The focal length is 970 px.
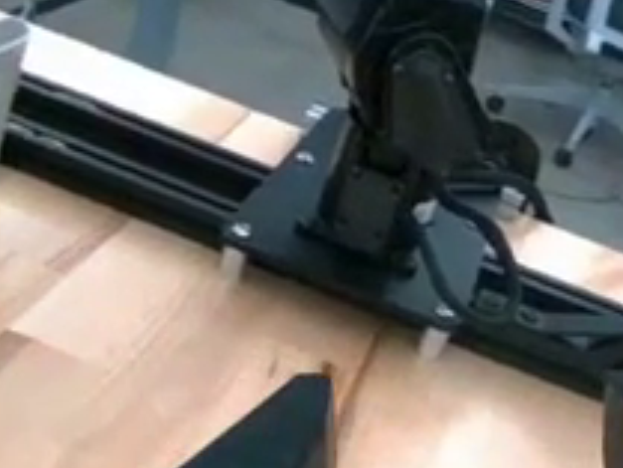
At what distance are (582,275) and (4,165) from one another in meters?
0.335

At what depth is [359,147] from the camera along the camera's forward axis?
1.524ft

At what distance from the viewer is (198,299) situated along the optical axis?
1.487ft

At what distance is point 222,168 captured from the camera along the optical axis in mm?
533

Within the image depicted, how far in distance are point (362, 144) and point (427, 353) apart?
0.344 feet

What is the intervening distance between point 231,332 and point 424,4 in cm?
16.8

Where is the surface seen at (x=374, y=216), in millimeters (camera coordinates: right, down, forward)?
(32, -9, 474)

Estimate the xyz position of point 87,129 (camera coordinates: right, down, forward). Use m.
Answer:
(-0.120, -0.057, 0.538)

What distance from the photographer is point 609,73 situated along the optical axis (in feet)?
12.029

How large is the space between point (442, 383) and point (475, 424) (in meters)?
0.029

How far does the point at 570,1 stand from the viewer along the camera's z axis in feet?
10.376

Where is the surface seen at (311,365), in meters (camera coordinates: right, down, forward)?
(0.001, 0.059, 0.433)

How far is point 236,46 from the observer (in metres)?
2.814

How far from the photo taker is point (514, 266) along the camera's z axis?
48.4cm

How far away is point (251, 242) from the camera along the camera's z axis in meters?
0.468

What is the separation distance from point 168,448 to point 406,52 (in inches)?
7.61

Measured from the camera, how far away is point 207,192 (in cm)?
51.6
